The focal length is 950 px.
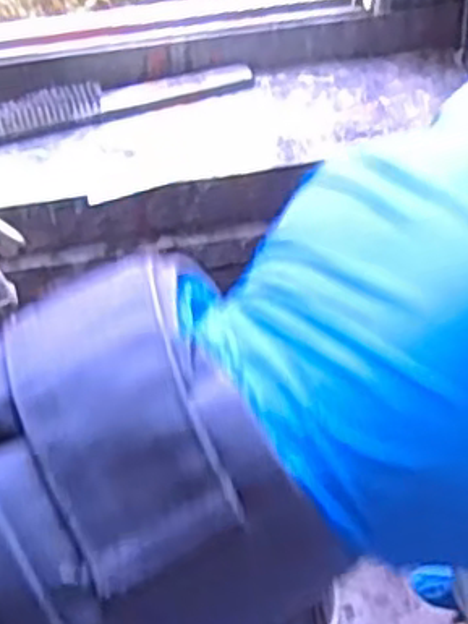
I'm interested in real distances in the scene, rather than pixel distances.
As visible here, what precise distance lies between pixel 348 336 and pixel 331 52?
585 mm

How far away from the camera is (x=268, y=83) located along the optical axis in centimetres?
71.6

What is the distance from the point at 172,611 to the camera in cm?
17.7

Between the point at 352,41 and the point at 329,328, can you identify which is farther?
the point at 352,41

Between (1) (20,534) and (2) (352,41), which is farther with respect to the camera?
(2) (352,41)

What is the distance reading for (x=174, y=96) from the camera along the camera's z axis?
0.702 meters

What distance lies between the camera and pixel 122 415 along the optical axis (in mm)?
172

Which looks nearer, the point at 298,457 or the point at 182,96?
the point at 298,457

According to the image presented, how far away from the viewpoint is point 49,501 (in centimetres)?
17.3

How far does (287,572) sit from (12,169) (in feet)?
1.701

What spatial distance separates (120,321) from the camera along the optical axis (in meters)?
0.183

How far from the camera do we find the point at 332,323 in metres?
0.185

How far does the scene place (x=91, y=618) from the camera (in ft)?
0.562

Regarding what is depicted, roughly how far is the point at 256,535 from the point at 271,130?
0.539 meters

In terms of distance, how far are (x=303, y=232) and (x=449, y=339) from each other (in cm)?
4.6

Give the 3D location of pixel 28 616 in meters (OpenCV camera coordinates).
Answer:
(-0.036, 0.053, 0.169)

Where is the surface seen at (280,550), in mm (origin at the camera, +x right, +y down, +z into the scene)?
(8, 43, 176)

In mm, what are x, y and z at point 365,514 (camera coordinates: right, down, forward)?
(24, 36, 176)

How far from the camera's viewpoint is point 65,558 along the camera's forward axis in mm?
170

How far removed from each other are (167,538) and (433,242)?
0.251 ft

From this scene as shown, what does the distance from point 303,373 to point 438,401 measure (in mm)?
25
